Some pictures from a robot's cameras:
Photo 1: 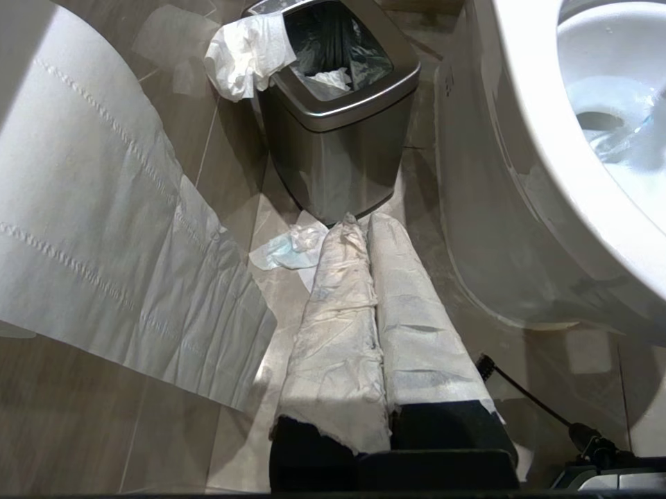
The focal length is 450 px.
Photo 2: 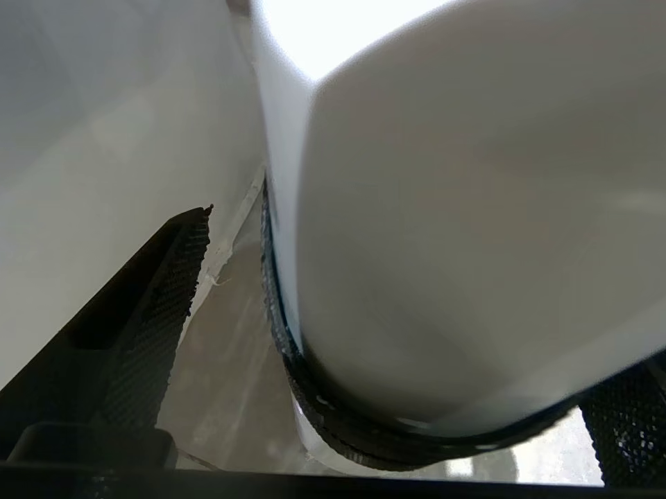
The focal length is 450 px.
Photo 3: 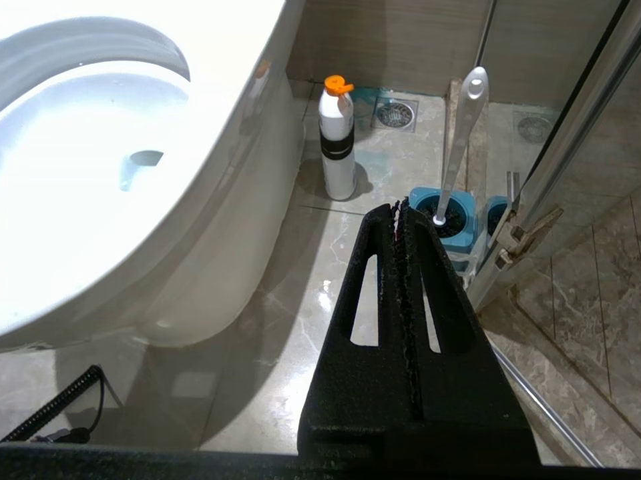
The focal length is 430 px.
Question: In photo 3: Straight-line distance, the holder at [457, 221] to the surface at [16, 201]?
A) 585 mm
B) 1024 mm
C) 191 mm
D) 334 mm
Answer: A

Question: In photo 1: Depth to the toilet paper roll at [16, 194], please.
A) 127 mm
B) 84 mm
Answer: A

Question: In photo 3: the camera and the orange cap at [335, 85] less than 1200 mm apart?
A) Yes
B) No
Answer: A

